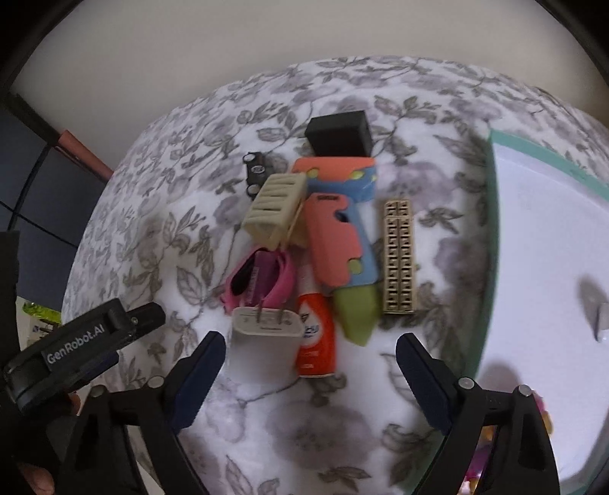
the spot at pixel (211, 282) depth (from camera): 201 mm
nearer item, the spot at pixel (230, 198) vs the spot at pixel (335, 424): the spot at pixel (335, 424)
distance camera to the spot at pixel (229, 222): 218 mm
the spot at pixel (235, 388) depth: 161 mm
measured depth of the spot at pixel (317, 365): 132 mm
